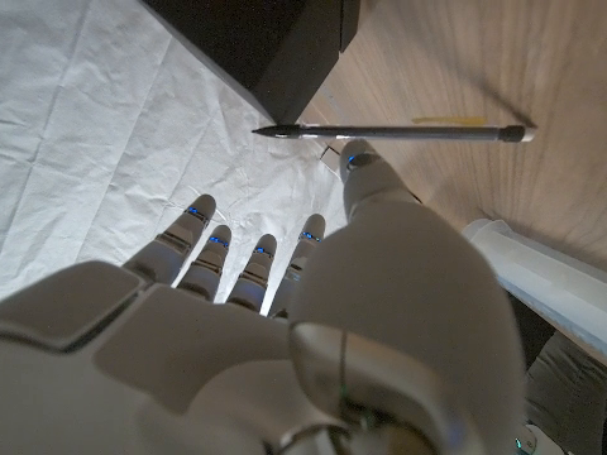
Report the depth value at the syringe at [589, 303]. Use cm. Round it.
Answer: 22 centimeters, roughly.
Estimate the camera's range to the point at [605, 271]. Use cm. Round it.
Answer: 23 centimeters.
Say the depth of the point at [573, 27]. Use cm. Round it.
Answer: Around 10 centimeters.
